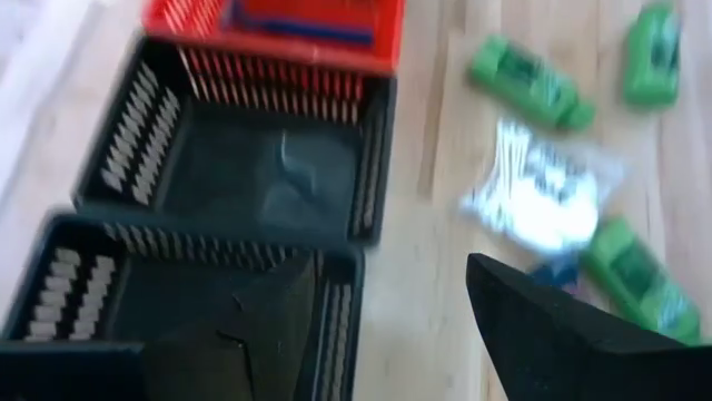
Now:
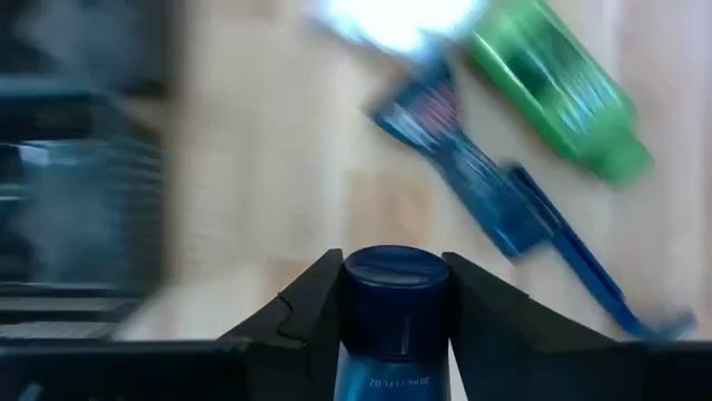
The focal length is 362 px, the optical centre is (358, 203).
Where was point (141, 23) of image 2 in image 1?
[329, 188]
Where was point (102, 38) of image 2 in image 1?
[294, 193]
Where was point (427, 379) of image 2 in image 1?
moved
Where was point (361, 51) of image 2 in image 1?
[496, 237]
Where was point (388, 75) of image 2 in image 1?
[516, 258]
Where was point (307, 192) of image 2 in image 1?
[453, 345]
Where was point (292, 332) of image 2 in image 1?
on the gripper
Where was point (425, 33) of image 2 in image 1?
[566, 243]
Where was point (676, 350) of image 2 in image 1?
on the gripper
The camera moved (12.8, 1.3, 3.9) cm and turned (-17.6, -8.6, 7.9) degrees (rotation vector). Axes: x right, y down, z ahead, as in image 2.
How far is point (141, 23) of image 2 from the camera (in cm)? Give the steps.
In image 1: (329, 188)
Lens distortion: small
Without the rotation = (329, 188) rotated by (17.6, 8.6, -7.9) degrees = (374, 72)
Parallax in x = 374 − 141 = 233 px
Pixels from centre = 374 − 358 = 16 px
Depth = (focal length × move right − pixels from centre × move ahead) / parallax = (362 × 12.8 − 16 × 3.9) / 233 = (4633.6 − 62.4) / 233 = 4571.2 / 233 = 19.6 cm
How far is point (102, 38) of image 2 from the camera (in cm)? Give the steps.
In image 1: (294, 193)
Lens distortion: small
Without the rotation = (294, 193) rotated by (17.6, 8.6, -7.9) degrees = (339, 84)
Parallax in x = 339 − 102 = 237 px
Pixels from centre = 339 − 358 = -19 px
Depth = (focal length × move right − pixels from centre × move ahead) / parallax = (362 × 12.8 − (-19) × 3.9) / 237 = (4633.6 − (-74.1)) / 237 = 4707.7 / 237 = 19.9 cm
